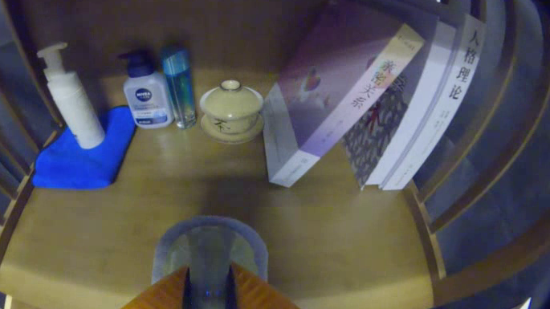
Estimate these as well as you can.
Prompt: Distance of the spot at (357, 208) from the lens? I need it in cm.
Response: 30

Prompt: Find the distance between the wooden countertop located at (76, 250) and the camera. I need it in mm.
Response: 205

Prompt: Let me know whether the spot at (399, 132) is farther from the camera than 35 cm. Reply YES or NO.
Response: NO

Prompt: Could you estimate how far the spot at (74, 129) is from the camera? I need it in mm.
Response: 277

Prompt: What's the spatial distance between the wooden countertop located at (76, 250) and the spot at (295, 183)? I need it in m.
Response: 0.28

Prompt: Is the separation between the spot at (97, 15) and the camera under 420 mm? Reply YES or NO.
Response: YES

